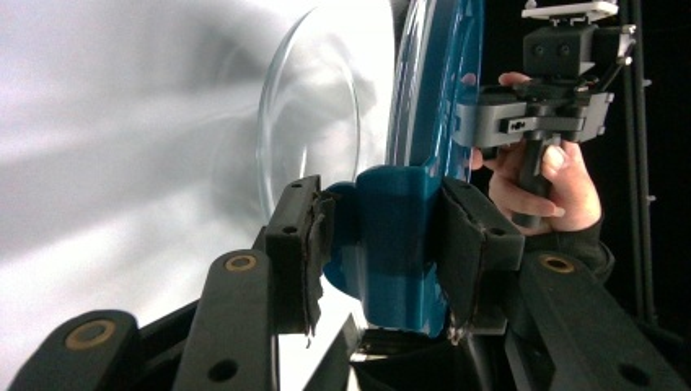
camera depth of the blue lid clasp at (395, 202) = 95 mm
the blue lid clasp at (395, 202) → the spot at pixel (4, 197) length = 112 mm
the spot at pixel (657, 101) z distance from camera = 880 mm
nearer the camera, the spot at pixel (357, 140) or the spot at pixel (83, 297) = the spot at pixel (83, 297)
Euclidean distance the spot at pixel (83, 297) to the spot at pixel (357, 140) = 223 mm
the spot at pixel (300, 259) observed depth = 75 mm
the spot at pixel (421, 155) to the spot at pixel (67, 206) dist = 114 mm
camera depth of the spot at pixel (4, 197) = 101 mm
